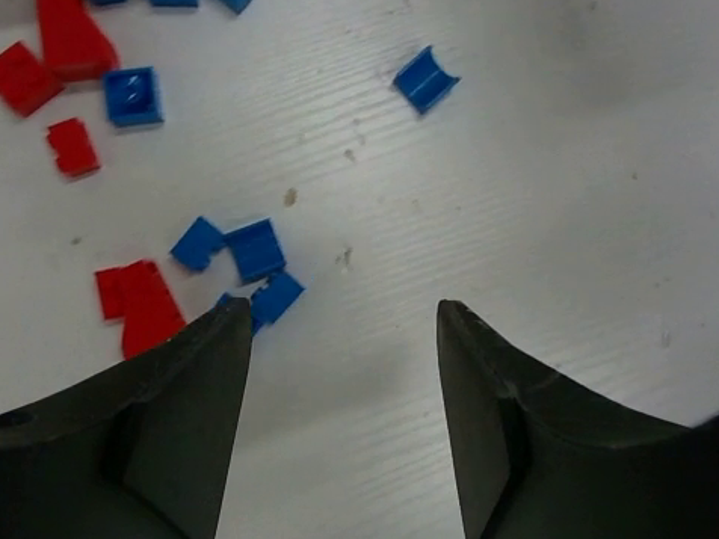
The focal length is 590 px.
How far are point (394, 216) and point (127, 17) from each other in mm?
110

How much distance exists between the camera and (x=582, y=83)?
0.681 ft

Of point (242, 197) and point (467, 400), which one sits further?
point (242, 197)

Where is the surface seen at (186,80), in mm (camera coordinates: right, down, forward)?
(-57, -63, 194)

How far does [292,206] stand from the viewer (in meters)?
0.20

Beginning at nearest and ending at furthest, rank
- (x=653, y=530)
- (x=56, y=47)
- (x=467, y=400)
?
(x=653, y=530), (x=467, y=400), (x=56, y=47)

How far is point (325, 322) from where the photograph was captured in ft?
0.65

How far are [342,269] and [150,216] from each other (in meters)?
0.07

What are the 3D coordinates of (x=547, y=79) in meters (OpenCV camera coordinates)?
(0.067, -0.068, 0.206)

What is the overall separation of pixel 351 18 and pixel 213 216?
82 mm

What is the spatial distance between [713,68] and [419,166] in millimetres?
119

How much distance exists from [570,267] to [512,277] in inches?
0.84

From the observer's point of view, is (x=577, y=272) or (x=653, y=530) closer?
(x=653, y=530)

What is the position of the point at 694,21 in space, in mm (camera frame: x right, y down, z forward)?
(125, -92, 211)

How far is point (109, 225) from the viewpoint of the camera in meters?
0.19

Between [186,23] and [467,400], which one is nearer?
[467,400]

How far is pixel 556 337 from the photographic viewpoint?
8.15 inches

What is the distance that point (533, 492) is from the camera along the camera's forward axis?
0.07m

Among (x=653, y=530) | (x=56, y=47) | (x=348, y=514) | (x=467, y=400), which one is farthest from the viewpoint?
(x=348, y=514)

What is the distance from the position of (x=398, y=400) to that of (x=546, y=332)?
0.188ft

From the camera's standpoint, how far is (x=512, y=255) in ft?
0.67

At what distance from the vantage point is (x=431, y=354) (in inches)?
7.99

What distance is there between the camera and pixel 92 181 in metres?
0.19
